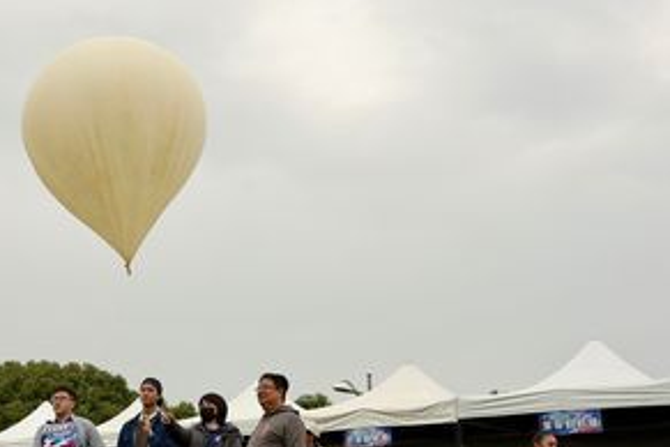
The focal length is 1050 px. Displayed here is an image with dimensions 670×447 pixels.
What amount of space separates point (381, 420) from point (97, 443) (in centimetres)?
922

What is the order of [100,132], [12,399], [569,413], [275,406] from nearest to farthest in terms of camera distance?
[275,406], [100,132], [569,413], [12,399]

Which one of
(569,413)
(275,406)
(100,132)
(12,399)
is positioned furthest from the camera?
(12,399)

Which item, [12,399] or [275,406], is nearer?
[275,406]

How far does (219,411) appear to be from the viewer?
8195 millimetres

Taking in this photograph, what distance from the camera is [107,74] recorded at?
10.9 m

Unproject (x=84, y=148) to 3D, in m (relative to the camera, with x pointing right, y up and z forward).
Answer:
(-2.61, 0.79, 10.75)

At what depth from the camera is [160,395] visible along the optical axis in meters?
8.09

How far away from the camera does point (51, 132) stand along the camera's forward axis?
10.9 m

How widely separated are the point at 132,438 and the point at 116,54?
4.74 metres

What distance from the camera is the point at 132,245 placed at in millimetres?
11183

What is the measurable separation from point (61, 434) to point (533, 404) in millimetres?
9025

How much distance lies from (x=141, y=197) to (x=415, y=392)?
9.32 meters

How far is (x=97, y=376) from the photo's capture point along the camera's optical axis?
5254cm

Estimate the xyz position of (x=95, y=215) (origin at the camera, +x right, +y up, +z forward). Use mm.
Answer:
(-2574, 92, 11112)

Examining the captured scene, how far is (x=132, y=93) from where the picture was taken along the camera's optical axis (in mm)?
10818

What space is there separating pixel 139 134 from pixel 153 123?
201mm

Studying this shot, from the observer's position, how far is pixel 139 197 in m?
11.0

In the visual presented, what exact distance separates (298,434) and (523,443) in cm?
1456

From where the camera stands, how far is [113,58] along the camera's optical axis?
1104cm

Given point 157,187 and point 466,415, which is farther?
point 466,415

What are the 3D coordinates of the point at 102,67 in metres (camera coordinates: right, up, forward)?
(-2.44, 1.64, 10.92)

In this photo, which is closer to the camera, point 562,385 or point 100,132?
point 100,132
